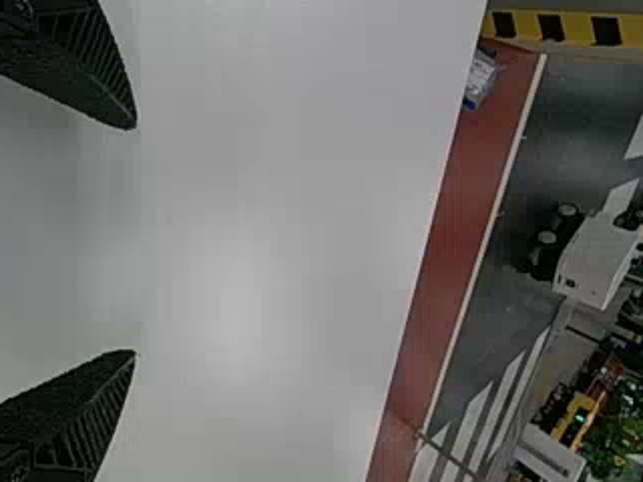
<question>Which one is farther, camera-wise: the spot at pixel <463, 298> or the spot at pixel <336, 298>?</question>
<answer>The spot at pixel <463, 298>.</answer>
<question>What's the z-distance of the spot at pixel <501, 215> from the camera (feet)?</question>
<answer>9.8ft.</answer>
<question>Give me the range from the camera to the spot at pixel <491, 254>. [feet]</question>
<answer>10.2ft.</answer>
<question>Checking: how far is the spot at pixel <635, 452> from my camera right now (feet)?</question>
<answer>27.0ft.</answer>
